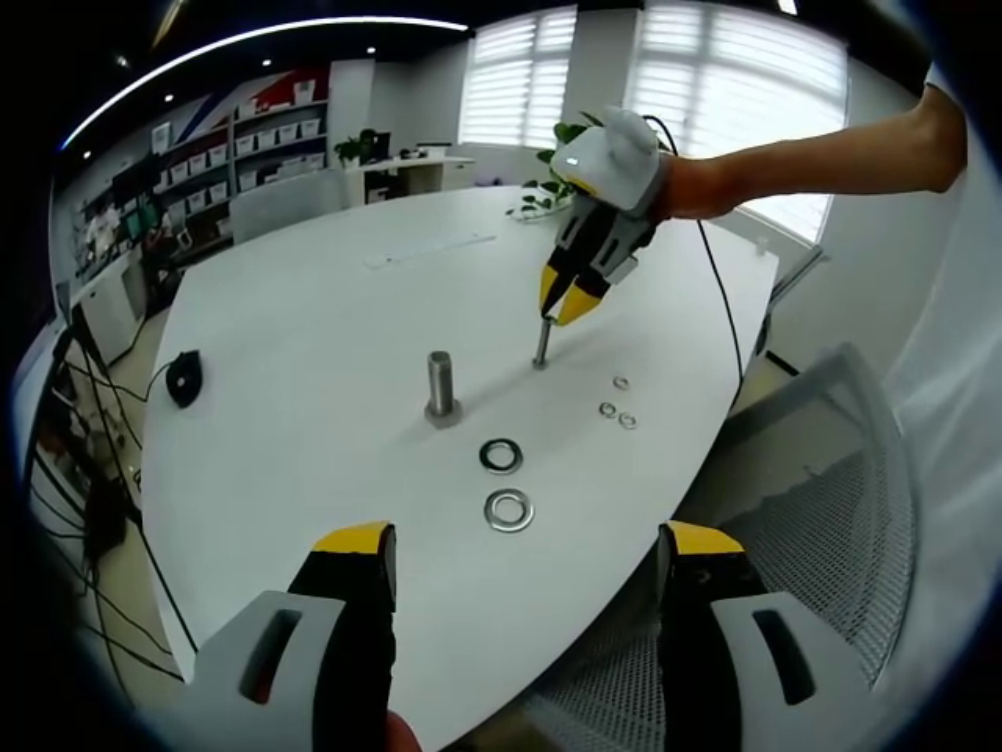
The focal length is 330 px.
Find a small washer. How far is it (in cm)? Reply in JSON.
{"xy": [492, 445], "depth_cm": 27.9}
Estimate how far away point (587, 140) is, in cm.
19.6
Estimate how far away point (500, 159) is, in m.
3.074
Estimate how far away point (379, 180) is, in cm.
267.6
